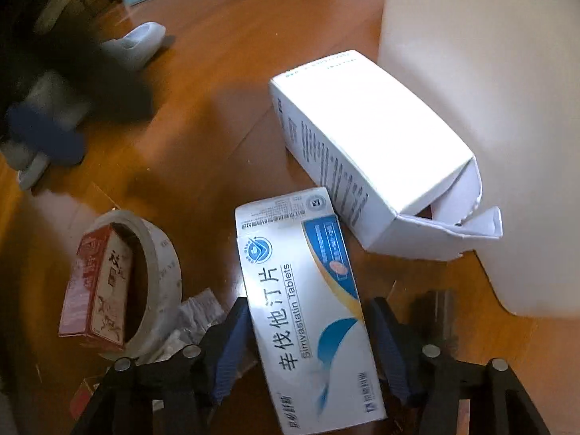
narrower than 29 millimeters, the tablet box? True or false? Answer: False
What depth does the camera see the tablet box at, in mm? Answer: Approximately 108 millimeters
